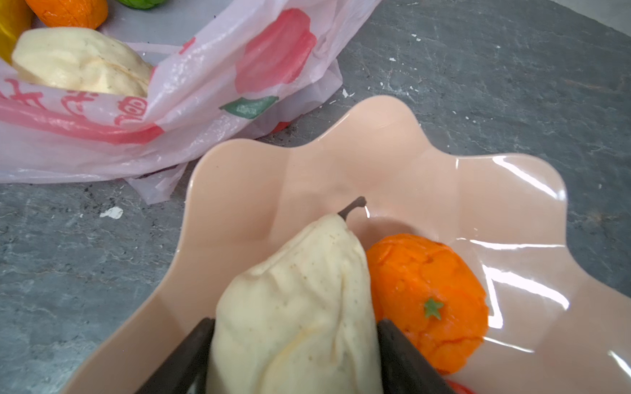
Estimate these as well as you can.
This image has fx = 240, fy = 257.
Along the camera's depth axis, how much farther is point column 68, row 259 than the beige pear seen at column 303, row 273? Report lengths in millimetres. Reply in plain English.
The gap is 52 mm.
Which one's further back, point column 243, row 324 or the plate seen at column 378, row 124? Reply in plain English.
The plate seen at column 378, row 124 is deeper.
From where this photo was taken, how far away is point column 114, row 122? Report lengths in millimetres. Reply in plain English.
87 mm or so.
